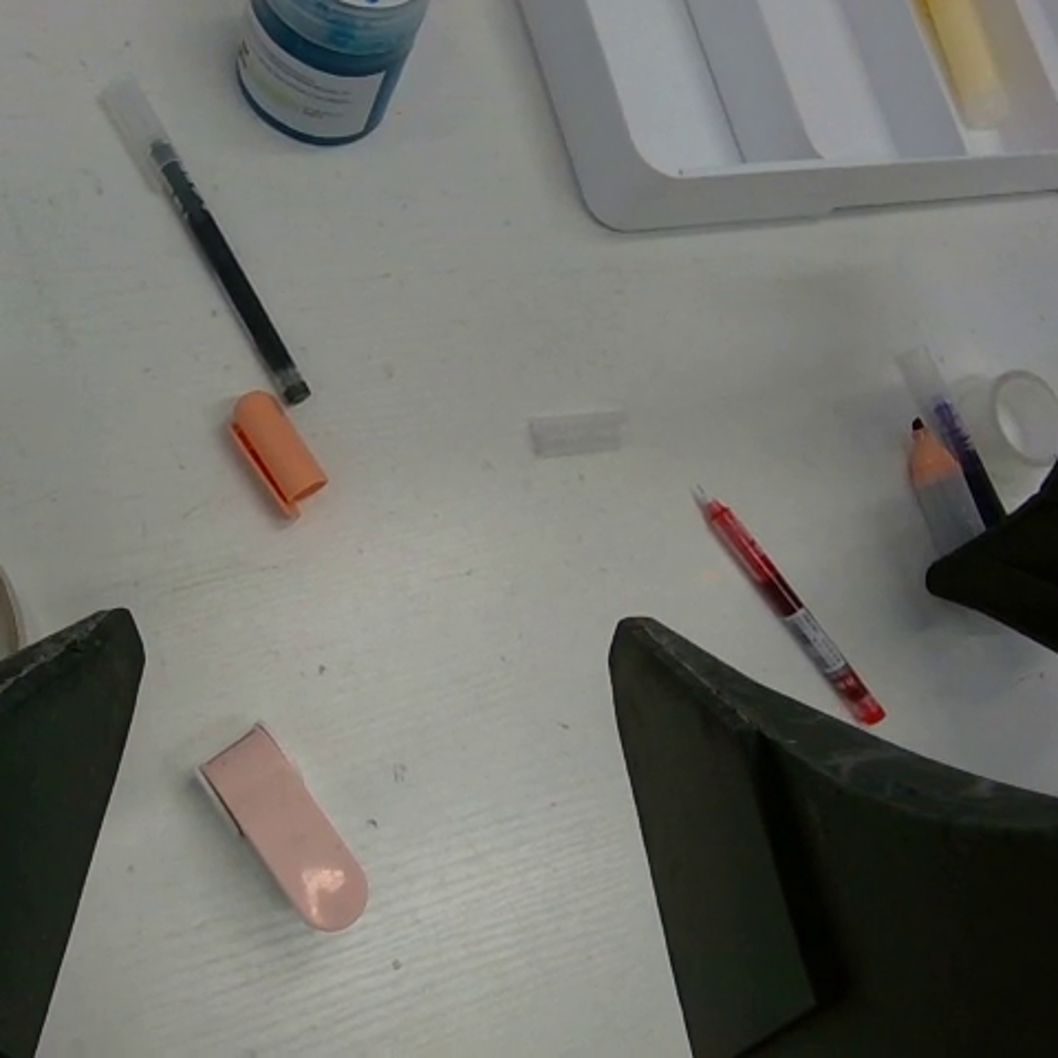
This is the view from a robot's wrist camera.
Prompt: Does the small pink block eraser at <258, 787> fit in 1 cm of space side to side?
[A] Yes [B] No
Response: B

Prompt: How long is it, the small pink block eraser at <258, 787>?
[A] 6.2 cm [B] 2.9 cm
Response: A

